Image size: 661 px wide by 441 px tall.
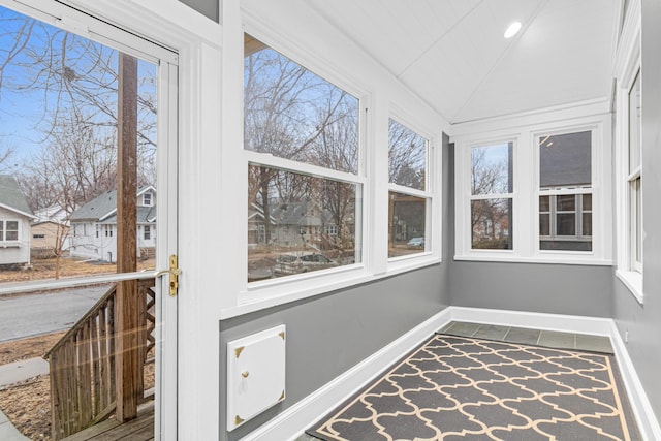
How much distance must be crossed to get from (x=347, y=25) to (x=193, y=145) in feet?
4.70

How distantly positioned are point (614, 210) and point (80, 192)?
453 cm

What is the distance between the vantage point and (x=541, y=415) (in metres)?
2.40

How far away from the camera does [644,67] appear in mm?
2078

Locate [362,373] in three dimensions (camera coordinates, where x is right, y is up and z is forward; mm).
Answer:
(231, -1122, 2852)

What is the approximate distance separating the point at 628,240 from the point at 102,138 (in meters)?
3.79

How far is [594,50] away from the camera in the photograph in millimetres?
3541

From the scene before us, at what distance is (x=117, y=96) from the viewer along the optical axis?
1.50 meters

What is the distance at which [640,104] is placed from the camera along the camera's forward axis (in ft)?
8.11

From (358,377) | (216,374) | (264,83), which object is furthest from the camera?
(358,377)

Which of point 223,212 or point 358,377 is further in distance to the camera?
point 358,377

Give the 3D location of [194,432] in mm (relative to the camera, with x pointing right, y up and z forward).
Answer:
(-577, -900, 1652)

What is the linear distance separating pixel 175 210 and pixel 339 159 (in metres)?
1.34

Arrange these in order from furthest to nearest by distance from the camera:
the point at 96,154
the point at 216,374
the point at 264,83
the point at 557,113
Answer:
the point at 557,113 > the point at 264,83 > the point at 216,374 > the point at 96,154

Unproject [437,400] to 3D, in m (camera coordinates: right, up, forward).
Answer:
(0.72, -1.21, 2.61)

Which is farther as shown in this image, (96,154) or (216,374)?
(216,374)

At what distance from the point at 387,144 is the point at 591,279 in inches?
110

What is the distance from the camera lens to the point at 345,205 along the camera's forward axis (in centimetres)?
280

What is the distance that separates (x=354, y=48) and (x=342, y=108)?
16.3 inches

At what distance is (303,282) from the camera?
236cm

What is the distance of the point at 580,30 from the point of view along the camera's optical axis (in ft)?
11.1

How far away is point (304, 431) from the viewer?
224 cm
